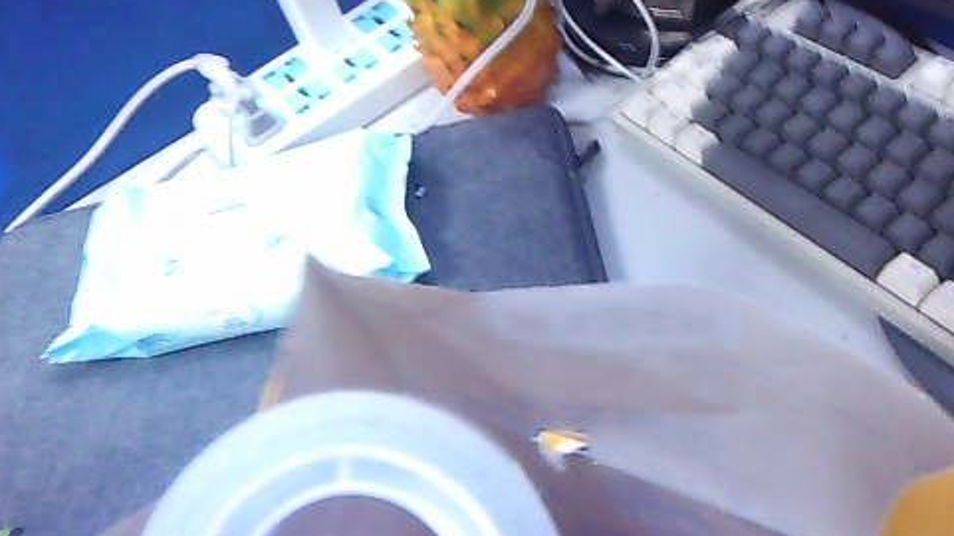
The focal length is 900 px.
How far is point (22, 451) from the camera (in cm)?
53.7
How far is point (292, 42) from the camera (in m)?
0.74
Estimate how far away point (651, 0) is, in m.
0.60
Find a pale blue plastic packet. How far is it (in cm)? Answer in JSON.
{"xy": [189, 263], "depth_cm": 54.9}
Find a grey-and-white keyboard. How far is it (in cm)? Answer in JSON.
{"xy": [911, 169], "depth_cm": 46.7}
